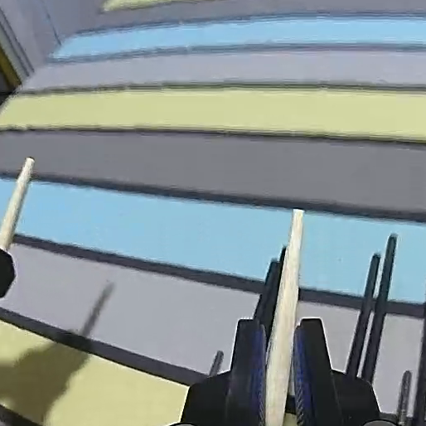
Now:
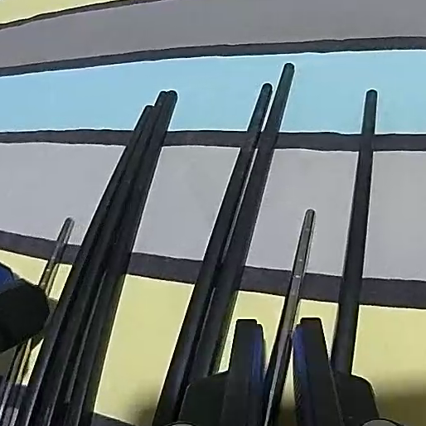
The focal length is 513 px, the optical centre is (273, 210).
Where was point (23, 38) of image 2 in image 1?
[125, 151]
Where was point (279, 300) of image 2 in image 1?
out of view
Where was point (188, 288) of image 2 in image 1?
hidden
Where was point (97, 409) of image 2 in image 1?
out of view
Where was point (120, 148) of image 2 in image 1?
[248, 297]
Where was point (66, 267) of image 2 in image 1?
hidden
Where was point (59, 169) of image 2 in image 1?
[191, 308]
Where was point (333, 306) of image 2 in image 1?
out of view
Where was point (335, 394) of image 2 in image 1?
on the gripper
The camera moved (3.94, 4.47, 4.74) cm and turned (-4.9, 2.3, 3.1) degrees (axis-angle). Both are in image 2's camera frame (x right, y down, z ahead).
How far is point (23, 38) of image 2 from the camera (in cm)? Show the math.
Match in image 1: (125, 151)
Lens distortion: too large to triangulate
Depth: about 27.8 cm
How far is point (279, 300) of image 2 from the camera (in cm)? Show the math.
Match in image 1: out of view, so can't triangulate
Depth: about 13.8 cm
